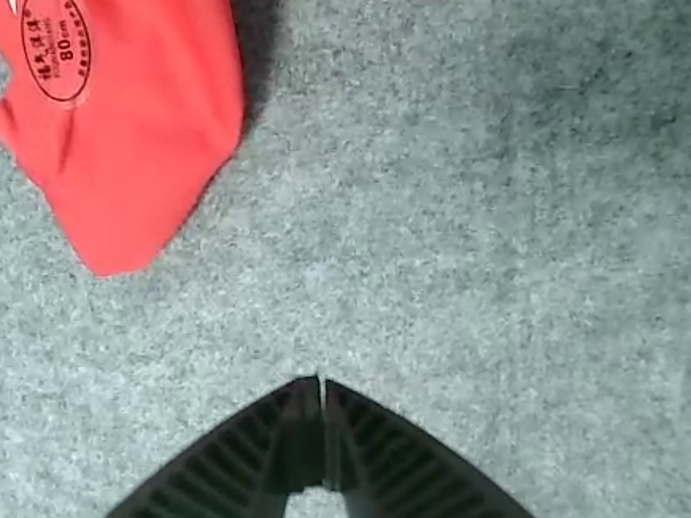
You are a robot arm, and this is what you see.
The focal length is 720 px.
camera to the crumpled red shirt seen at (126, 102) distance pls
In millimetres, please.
215

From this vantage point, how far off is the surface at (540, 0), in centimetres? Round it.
20

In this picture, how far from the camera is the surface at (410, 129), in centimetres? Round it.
22

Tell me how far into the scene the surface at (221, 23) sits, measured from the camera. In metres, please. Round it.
0.19

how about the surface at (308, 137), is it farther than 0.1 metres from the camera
Yes.

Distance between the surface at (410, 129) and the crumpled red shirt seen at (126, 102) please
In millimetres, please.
85

